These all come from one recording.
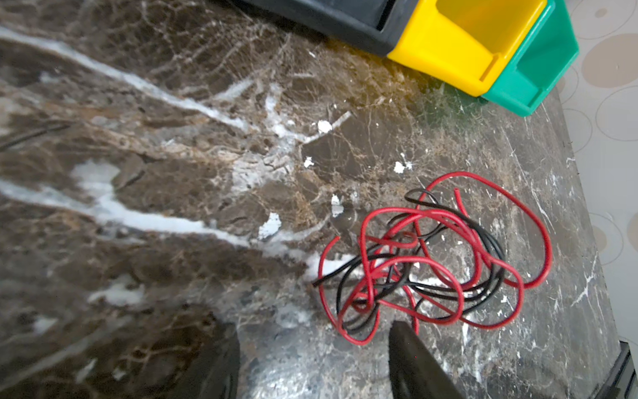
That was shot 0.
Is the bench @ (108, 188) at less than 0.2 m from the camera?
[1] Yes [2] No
[1]
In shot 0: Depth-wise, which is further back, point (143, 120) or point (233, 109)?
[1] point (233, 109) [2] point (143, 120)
[1]
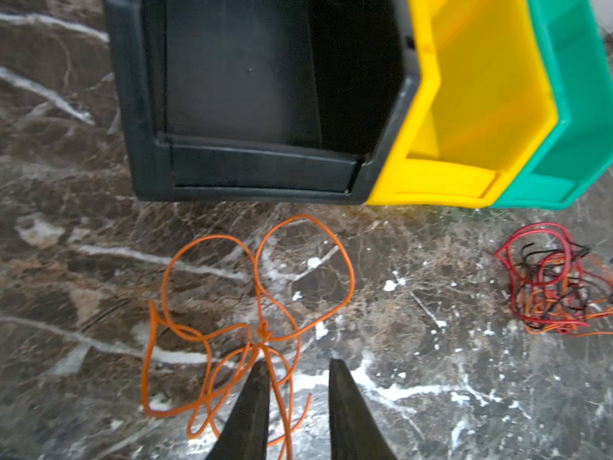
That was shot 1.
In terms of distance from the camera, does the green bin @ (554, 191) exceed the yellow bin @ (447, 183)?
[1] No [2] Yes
[2]
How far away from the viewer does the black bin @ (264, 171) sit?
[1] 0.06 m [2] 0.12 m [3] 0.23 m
[2]
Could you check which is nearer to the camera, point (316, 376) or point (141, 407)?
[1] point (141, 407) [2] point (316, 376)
[1]
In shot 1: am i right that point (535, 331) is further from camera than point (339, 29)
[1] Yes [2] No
[1]
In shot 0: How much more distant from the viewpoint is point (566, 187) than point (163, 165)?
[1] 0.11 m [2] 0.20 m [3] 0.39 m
[3]
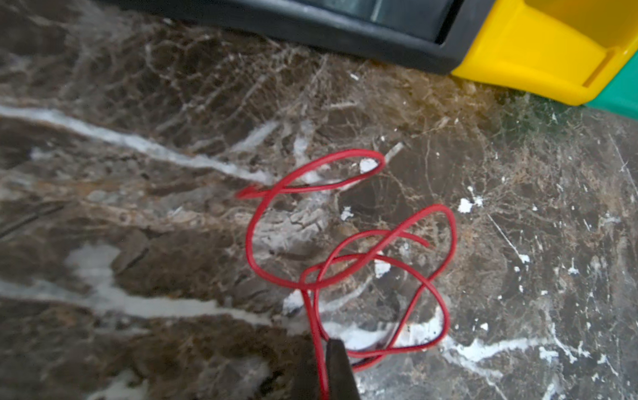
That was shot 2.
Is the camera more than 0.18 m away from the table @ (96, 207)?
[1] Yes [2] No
[2]
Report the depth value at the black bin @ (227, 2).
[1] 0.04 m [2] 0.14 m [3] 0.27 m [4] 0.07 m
[4]
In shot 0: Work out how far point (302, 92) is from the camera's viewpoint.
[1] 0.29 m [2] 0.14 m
[2]
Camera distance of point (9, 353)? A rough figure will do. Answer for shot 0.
0.07 m.
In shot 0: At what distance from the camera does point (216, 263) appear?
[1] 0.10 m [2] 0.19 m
[1]
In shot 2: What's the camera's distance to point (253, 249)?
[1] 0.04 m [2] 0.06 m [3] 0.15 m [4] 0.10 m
[4]
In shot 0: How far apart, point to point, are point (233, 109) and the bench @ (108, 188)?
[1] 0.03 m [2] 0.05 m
[2]
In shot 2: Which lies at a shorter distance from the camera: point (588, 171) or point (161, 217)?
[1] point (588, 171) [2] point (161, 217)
[2]
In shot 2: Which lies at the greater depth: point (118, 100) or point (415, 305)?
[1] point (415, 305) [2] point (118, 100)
[1]
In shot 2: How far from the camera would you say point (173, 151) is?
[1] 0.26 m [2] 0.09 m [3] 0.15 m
[2]
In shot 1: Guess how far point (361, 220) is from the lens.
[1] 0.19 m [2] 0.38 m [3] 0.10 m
[1]
